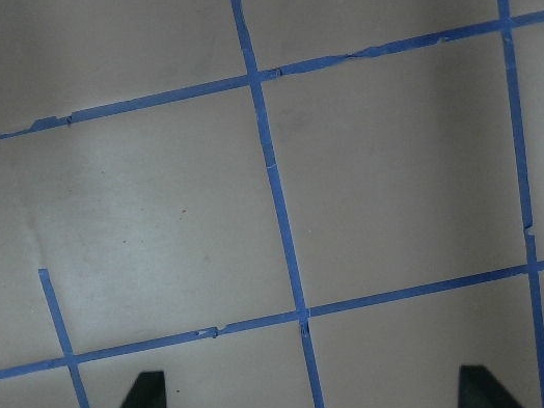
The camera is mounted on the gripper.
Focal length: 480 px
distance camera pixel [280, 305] 49.2 cm.
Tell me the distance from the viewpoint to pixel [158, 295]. 48.9 cm, roughly.
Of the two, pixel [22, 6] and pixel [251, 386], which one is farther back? Pixel [251, 386].
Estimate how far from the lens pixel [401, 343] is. Maybe 50.0 cm.
